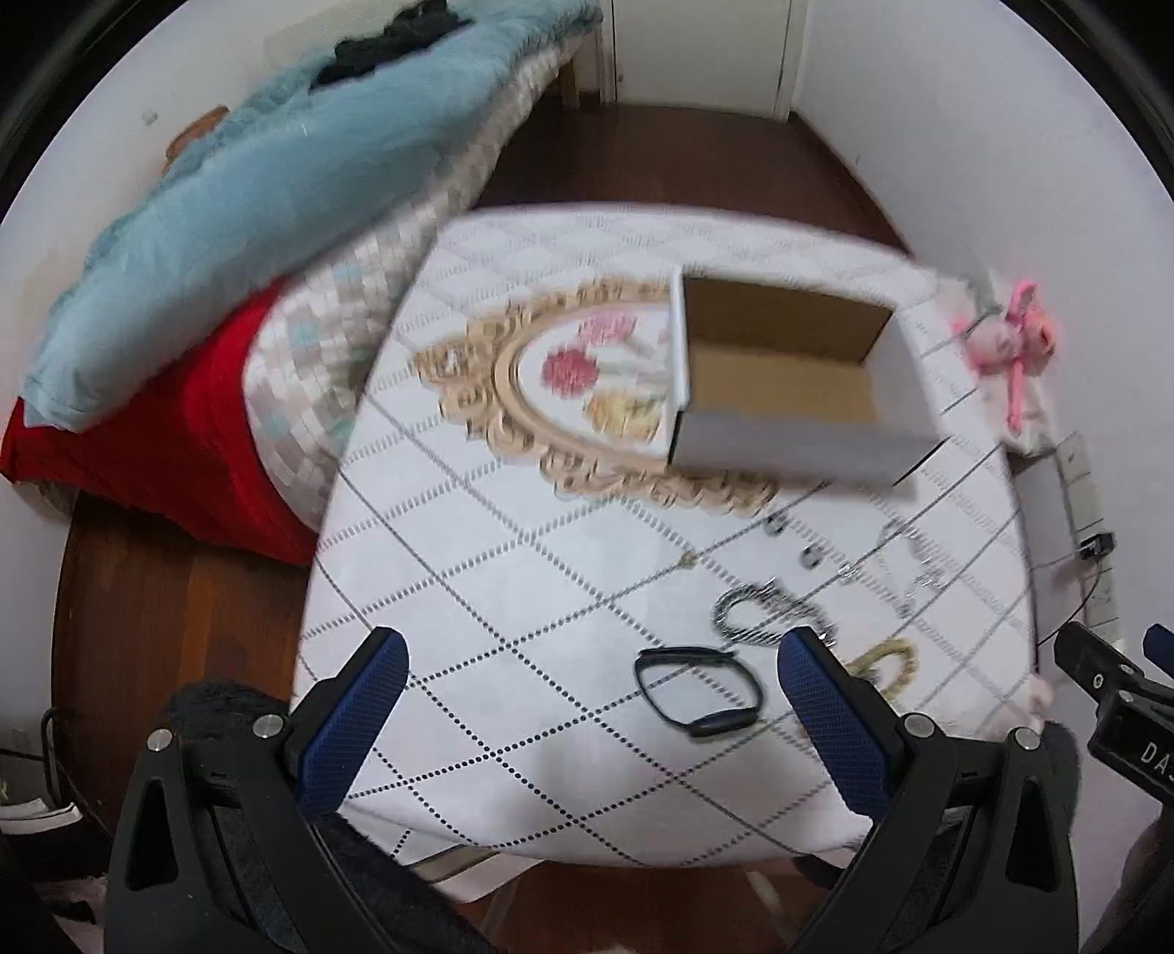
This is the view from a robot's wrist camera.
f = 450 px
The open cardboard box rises 6.9 centimetres from the table.
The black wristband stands 2.2 centimetres high.
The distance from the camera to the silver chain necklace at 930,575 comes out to 24.8 centimetres.
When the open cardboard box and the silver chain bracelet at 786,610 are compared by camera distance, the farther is the open cardboard box.
